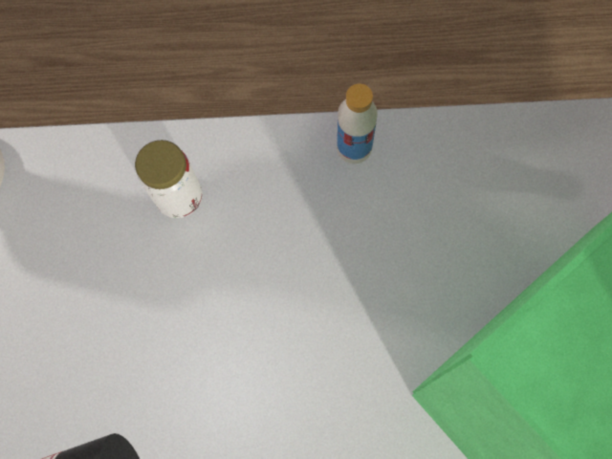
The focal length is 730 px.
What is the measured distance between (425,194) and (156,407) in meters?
0.427

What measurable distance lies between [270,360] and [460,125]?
0.396m

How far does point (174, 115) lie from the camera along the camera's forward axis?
1875 mm

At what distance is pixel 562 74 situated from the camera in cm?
188.1

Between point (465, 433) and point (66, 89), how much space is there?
4.966ft

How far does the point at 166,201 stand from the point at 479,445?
1.458 ft

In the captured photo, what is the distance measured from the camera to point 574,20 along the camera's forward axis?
6.314 feet

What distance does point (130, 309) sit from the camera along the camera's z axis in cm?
90.9

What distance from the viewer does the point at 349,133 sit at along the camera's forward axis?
870mm

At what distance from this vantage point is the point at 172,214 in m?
0.922

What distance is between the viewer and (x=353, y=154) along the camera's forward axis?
927 mm

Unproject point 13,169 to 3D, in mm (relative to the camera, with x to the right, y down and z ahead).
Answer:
(-386, -79, 967)

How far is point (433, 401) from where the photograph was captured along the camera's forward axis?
30.23 inches

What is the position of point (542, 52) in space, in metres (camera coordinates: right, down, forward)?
(0.616, -0.461, 1.900)

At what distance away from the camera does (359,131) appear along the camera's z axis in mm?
859

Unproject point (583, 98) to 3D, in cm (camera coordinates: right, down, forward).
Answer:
(70.7, -33.5, 186.0)

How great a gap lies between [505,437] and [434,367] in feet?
0.918
